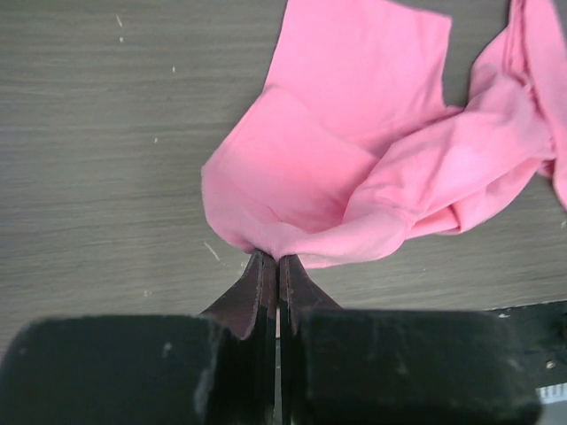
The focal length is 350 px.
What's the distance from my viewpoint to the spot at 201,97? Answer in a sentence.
The camera sees the spot at 201,97 at a depth of 35.0 centimeters.

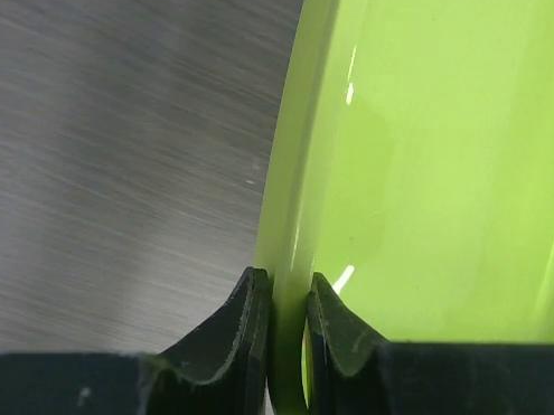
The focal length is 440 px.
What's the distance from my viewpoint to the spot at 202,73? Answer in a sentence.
The camera sees the spot at 202,73 at a depth of 39.7 centimeters.

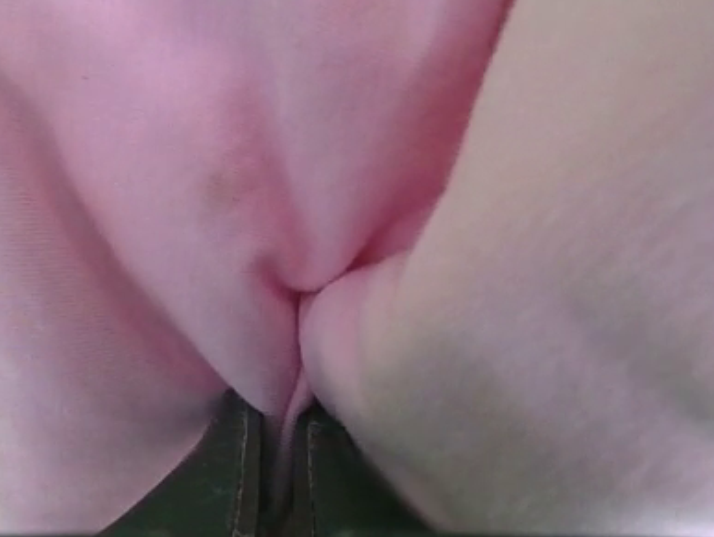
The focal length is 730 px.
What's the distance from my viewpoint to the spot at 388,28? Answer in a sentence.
The camera sees the spot at 388,28 at a depth of 11.8 centimeters.

